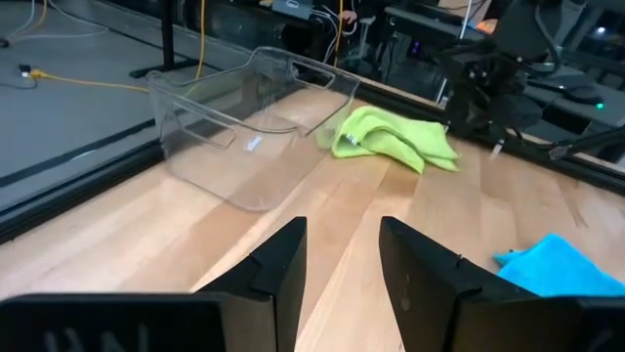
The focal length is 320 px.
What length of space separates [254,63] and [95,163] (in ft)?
0.863

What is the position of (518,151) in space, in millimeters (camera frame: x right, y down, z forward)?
(403, -55, 622)

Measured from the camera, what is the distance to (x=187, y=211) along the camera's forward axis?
0.322 metres

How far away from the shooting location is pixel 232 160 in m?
0.311

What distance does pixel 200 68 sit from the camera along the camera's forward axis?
299.2 centimetres

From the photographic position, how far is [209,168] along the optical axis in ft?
1.088

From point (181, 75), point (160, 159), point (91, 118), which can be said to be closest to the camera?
point (160, 159)

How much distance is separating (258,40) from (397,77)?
1654mm

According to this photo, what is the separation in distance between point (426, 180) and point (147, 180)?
37.6 cm

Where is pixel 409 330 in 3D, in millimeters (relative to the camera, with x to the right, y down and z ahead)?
(24, 39, 81)

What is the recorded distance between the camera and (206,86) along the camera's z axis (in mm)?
395

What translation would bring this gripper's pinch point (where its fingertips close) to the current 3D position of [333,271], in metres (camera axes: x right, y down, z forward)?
(0.007, 0.069, 0.190)

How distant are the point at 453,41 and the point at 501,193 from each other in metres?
0.689

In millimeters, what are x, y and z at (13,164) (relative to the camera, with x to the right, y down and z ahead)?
(-1482, -69, 1534)

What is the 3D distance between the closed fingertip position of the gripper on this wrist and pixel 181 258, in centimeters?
21.5

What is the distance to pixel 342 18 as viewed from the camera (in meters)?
2.203

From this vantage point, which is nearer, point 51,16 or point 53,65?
point 53,65

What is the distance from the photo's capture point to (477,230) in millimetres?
402

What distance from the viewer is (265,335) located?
0.178 ft

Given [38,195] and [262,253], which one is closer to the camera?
[262,253]

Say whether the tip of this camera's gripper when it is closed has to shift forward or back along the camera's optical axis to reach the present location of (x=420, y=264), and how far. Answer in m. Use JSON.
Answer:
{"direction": "back", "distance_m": 0.037}

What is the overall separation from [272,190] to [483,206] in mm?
311

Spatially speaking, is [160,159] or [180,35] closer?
[160,159]

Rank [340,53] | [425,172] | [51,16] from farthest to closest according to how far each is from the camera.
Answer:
[51,16]
[340,53]
[425,172]

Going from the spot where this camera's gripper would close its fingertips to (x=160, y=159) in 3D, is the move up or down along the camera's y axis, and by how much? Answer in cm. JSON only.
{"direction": "up", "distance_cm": 4.2}

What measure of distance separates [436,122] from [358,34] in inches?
87.39

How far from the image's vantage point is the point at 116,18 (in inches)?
152.96
